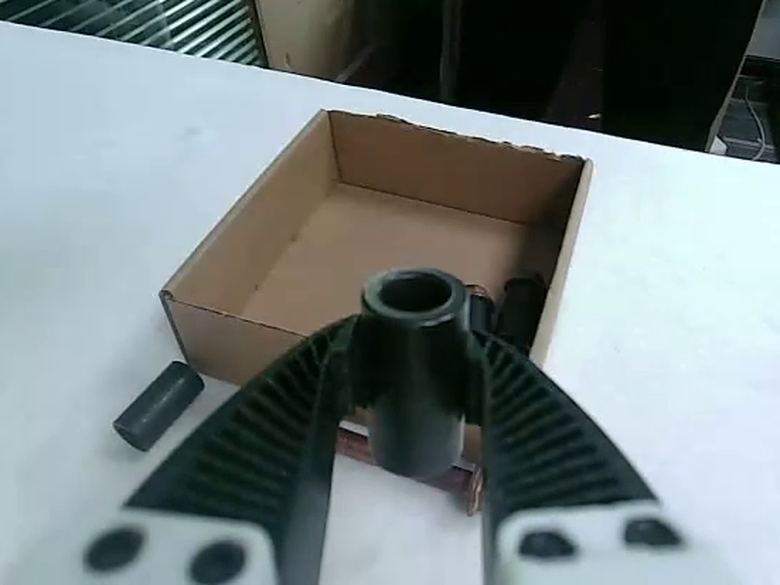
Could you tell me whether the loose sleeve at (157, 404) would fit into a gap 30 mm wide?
yes

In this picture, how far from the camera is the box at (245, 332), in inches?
It's roughly 10.1 in from the lens.

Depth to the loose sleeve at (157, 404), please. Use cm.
Estimated at 25.9 cm.

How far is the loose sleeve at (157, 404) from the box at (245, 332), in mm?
My estimate is 46 mm.

